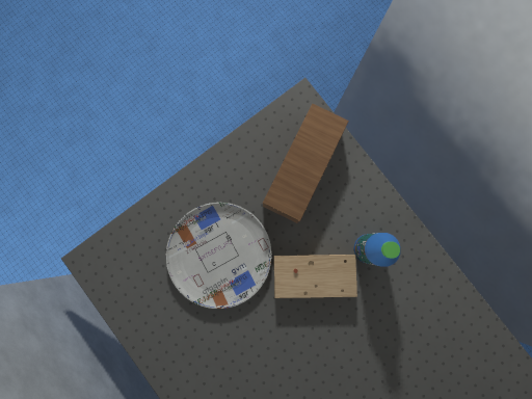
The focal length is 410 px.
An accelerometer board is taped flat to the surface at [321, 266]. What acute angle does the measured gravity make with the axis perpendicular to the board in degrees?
0
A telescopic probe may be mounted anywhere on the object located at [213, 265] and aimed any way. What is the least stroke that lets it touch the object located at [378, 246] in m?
0.180
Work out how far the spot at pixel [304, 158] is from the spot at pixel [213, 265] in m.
0.301
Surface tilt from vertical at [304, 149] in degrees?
90
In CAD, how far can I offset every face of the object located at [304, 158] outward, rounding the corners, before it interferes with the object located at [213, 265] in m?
0.028
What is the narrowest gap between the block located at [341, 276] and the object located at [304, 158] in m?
0.070
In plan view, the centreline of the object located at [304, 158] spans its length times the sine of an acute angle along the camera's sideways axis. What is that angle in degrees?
24
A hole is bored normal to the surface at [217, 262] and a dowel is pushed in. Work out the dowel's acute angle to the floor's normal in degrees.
0
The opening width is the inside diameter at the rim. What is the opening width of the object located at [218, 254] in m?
0.219
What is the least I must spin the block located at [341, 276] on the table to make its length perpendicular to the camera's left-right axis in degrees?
87
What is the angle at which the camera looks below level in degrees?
84
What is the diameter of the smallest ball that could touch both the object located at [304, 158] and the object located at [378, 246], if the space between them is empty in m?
0.132
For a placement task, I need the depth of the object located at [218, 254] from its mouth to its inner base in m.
0.015
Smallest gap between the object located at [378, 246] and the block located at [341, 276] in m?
0.007
